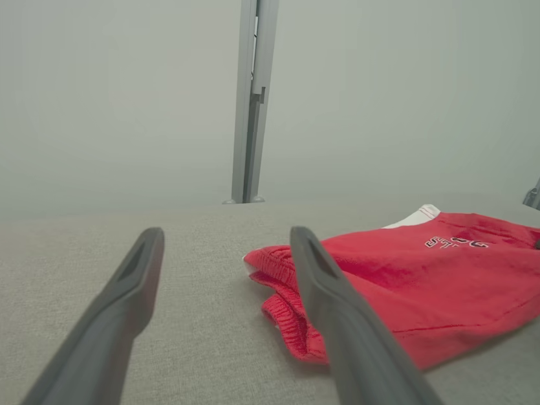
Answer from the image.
From the camera, how far is point <409, 55> (centimetres)? Round it. Tell me briefly.
Answer: The range from the camera to point <409, 55> is 76 centimetres.
farther from camera: the shorts located at <427, 277> or point <54, 182>? Answer in a sentence.
Answer: In this photo, of the shorts located at <427, 277> and point <54, 182>, the more distant one is point <54, 182>.
What's the distance to point <171, 72> from the camera position (centimetres)? Round it. Answer in a sentence.
Answer: The estimated depth of point <171, 72> from the camera is 61 centimetres.
the depth at point <409, 19> (centimetres)? Round it. Answer in a sentence.
Answer: In this image, the depth of point <409, 19> is roughly 73 centimetres.
Between the shorts located at <427, 277> and point <205, 21>, how far is it (centimetres)? Round it. Answer in a sentence.
Answer: The distance from point <205, 21> to the shorts located at <427, 277> is 57 centimetres.
Could you estimate how far point <205, 21> is from the camera (centimetres)? Round it. Tell me briefly.
Answer: The image puts point <205, 21> at a depth of 59 centimetres.
